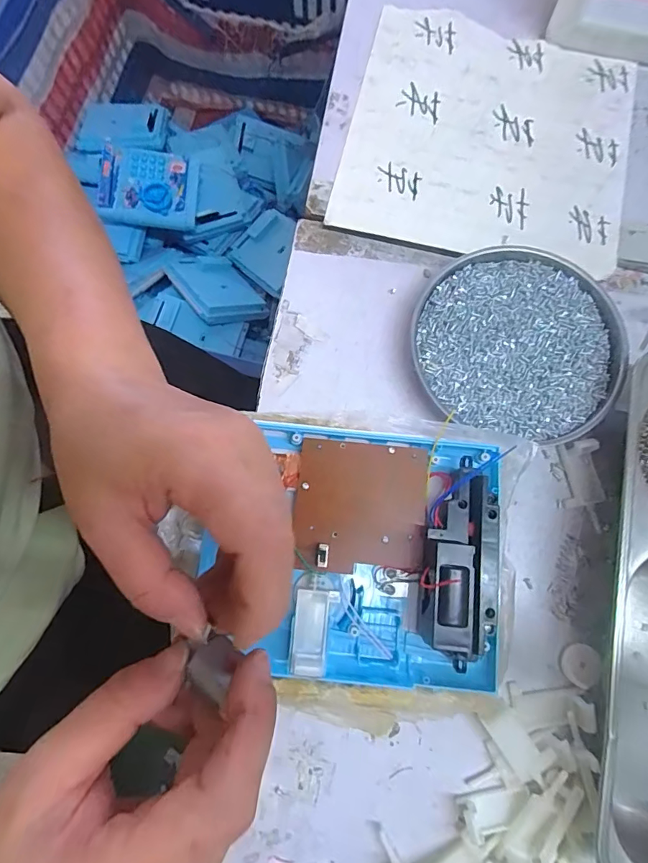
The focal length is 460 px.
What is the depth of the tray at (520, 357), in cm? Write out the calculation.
Opposite edges: (410, 345), (628, 345)
Physical size ≈ 14.7 cm
Size in pixels = 628 - 410 = 218 px
Distance = focal length × physical size / size in pixels = 460 × 14.7 / 218 = 31.0 cm
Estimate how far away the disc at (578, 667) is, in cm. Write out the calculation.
Opposite edges: (581, 643), (581, 690)
Physical size ≈ 2.8 cm
Size in pixels = 690 - 643 = 47 px
Distance = focal length × physical size / size in pixels = 460 × 2.8 / 47 = 27.4 cm
